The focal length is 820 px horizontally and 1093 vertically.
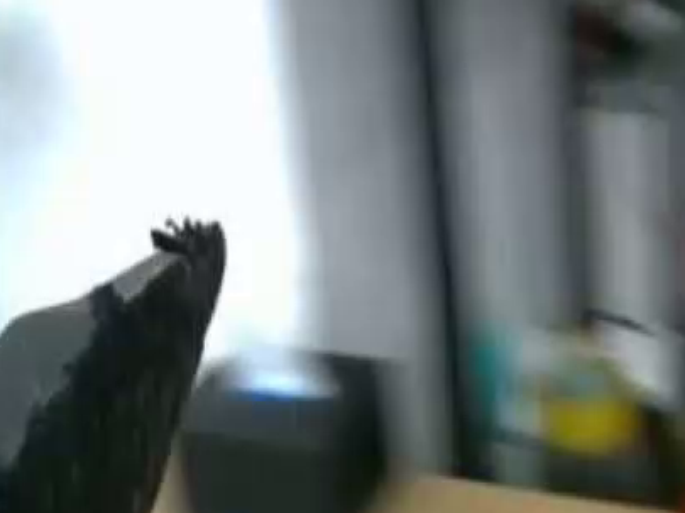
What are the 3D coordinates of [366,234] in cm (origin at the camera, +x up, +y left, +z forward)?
(1.9, -3.0, 95.5)

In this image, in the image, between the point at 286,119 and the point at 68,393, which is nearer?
the point at 68,393

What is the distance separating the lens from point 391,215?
3.248 ft

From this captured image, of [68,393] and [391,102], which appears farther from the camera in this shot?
[391,102]

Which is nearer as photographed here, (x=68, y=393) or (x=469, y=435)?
(x=68, y=393)

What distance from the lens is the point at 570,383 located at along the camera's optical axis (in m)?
1.050

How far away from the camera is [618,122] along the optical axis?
5.469 feet

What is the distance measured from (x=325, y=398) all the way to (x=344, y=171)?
20.5 centimetres

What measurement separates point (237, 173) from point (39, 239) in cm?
31.7

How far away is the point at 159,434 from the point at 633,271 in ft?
5.840

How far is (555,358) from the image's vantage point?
1.104 meters

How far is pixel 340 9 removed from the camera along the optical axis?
2.899ft

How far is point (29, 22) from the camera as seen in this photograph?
0.968 metres

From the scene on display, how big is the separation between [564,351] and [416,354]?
0.827ft

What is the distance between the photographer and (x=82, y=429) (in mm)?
103

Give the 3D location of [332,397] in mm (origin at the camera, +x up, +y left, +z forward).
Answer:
(-100, 6, 799)

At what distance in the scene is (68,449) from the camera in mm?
101

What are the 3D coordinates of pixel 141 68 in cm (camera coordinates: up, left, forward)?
(14.6, 20.1, 90.0)

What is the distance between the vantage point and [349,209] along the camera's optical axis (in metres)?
0.924

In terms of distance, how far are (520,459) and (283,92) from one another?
1.653 feet

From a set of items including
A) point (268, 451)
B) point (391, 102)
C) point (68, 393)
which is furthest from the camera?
point (391, 102)

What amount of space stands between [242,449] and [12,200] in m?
0.444

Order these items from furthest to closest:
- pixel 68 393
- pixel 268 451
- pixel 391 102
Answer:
pixel 391 102 → pixel 268 451 → pixel 68 393
